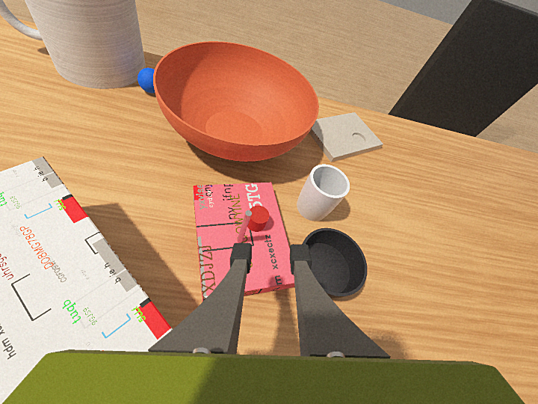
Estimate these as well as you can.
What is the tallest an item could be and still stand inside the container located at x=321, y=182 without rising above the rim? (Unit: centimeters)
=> Roughly 4.2 cm
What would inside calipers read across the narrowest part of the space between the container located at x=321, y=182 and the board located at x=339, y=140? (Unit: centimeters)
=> Roughly 6.0 cm
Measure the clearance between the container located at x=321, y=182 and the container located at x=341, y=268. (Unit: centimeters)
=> Roughly 1.8 cm
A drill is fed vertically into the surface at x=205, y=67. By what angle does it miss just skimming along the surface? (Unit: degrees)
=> Roughly 30°
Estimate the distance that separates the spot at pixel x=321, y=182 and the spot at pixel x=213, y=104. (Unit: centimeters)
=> Roughly 16.6 cm
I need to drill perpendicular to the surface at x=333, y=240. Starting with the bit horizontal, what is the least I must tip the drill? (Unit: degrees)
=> Roughly 11°
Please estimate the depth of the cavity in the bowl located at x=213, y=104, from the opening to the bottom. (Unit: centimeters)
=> Roughly 5.8 cm
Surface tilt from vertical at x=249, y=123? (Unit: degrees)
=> Roughly 90°
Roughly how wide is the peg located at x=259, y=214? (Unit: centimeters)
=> Roughly 1.8 cm
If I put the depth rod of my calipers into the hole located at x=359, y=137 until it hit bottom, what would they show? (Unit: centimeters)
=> Roughly 0.3 cm
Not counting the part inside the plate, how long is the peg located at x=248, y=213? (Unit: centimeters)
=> Roughly 4.5 cm
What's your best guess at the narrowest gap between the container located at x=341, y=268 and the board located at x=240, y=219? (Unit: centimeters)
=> Roughly 0.4 cm
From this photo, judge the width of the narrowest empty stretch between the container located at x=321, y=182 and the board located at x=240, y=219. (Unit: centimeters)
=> Roughly 2.5 cm
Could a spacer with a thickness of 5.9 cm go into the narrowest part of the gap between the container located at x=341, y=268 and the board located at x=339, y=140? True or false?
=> True
